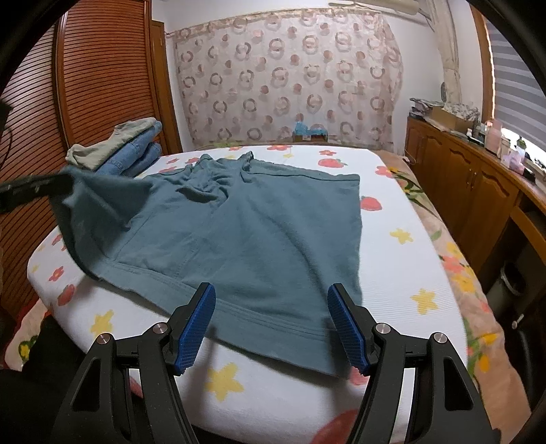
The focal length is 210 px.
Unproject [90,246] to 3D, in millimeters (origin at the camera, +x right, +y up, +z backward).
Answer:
(-202, -12, -173)

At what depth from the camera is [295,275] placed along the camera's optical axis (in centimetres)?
16.3

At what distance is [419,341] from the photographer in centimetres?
6.5

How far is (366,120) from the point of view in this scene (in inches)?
65.38

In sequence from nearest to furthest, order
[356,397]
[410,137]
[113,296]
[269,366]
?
[356,397]
[269,366]
[113,296]
[410,137]

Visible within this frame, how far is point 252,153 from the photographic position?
386mm

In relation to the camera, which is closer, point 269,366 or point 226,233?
point 269,366

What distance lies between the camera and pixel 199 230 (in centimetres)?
22.2

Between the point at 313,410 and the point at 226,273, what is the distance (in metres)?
0.121

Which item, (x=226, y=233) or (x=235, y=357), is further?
(x=226, y=233)

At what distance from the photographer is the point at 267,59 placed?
1.481 metres

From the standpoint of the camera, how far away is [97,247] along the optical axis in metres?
0.184

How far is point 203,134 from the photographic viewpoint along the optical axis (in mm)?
2068

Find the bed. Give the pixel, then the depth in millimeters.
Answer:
(403,273), 160 millimeters

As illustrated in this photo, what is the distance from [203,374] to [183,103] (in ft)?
8.197

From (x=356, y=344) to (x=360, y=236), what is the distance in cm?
14.5

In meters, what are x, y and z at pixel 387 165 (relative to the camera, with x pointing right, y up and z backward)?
(0.655, 0.396, -1.037)

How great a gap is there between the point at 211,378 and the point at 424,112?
215.4 centimetres
